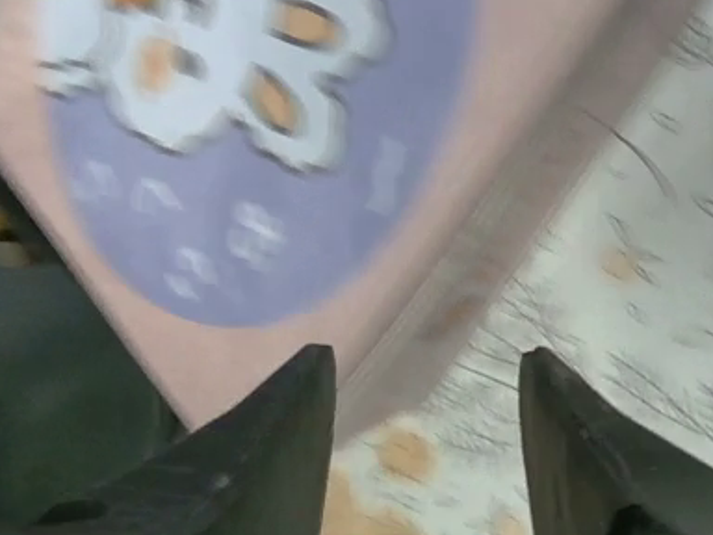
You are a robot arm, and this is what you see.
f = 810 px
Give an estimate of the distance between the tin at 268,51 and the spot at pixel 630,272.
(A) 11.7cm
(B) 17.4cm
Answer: (A) 11.7cm
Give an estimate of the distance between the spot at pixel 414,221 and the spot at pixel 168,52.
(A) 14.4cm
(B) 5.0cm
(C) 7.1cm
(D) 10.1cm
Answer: (D) 10.1cm
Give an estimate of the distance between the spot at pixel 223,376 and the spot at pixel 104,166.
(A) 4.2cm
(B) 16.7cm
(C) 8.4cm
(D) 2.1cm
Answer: (C) 8.4cm
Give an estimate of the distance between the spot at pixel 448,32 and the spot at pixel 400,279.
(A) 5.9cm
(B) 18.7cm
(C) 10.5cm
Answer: (A) 5.9cm
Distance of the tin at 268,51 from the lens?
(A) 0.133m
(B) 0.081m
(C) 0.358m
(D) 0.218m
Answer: (D) 0.218m
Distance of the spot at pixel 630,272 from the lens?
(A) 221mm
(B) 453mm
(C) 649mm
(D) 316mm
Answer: (A) 221mm
